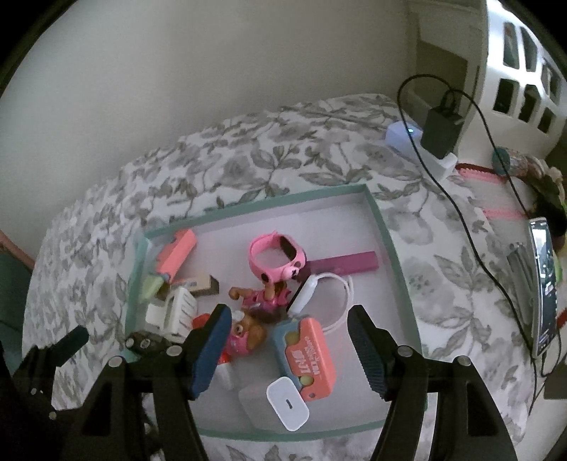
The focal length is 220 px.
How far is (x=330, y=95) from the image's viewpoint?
42.6 cm

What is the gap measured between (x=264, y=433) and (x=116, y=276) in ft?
0.998

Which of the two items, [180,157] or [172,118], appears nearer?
[180,157]

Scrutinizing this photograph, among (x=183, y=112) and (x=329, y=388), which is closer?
(x=329, y=388)

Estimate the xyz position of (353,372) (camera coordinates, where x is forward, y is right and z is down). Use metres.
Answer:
(0.163, 0.057, 0.107)

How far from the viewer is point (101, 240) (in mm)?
310

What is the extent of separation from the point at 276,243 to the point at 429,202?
7.85 inches

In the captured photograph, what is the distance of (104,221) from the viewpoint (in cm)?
34.3

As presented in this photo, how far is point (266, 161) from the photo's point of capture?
307 mm

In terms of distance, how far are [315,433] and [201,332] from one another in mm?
134

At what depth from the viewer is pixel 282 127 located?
1.149 ft

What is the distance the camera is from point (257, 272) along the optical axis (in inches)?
7.19

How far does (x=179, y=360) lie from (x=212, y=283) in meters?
0.147

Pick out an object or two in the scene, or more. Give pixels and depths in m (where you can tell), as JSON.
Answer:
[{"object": "white band", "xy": [319, 301]}, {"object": "teal-rimmed tray", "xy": [386, 241], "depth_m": 0.196}, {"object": "black adapter", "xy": [441, 131], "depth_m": 0.195}, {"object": "purple bar", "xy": [340, 264], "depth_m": 0.203}, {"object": "pink watch", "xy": [276, 255], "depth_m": 0.229}, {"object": "white charger", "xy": [287, 403], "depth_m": 0.129}]

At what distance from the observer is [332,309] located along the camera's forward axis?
194 mm

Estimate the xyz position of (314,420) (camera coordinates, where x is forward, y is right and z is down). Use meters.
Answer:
(0.147, 0.024, 0.149)

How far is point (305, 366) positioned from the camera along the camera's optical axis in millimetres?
145

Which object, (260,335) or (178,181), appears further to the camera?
(178,181)
